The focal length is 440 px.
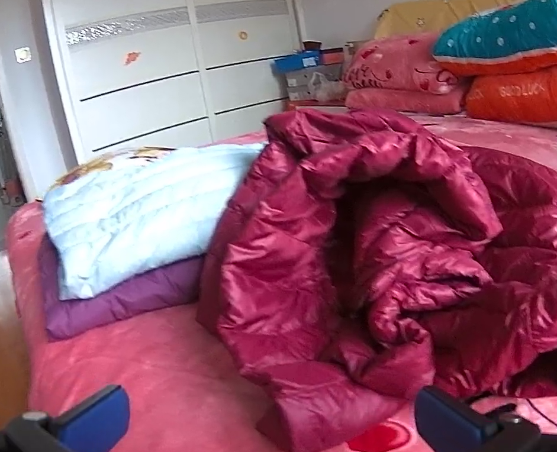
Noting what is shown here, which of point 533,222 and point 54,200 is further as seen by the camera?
point 54,200

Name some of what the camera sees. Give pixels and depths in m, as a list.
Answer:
- pink bedspread (170, 404): 0.365 m
- folded pale blue coat (140, 215): 0.475 m

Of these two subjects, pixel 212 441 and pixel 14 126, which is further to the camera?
pixel 14 126

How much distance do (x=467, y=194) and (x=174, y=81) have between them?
2142 mm

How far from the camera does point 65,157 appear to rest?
2.18 metres

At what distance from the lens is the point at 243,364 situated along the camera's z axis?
0.32 m

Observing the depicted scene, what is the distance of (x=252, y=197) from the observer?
1.510 feet

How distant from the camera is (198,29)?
2221 millimetres

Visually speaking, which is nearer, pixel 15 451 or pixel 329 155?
pixel 15 451

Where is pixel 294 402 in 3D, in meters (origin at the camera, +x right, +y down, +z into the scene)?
(0.011, 0.116, 0.279)

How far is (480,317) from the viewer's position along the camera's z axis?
0.943ft

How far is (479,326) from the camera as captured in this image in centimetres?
28.2

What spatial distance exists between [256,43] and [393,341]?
2395mm

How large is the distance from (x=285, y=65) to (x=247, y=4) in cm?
43.0

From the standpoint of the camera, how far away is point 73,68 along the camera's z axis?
6.353 feet

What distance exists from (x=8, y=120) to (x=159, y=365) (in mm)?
2162

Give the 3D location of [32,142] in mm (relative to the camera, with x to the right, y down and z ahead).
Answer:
(-1309, -491, 2103)

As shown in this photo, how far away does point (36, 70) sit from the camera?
2029mm
